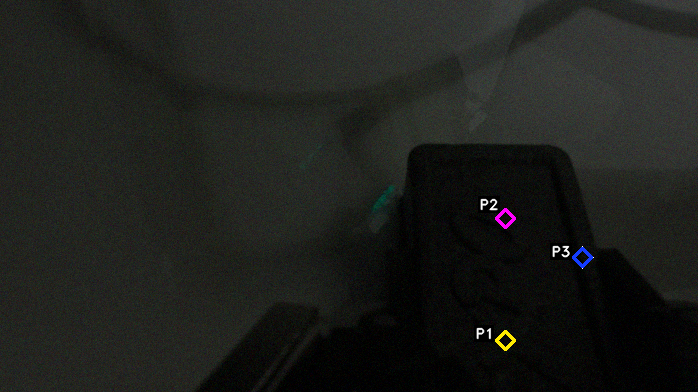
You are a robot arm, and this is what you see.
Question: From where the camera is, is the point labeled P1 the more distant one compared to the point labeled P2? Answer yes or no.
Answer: No

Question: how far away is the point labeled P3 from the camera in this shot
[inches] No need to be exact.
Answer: 6

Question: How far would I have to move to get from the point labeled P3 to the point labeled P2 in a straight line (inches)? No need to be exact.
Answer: 1

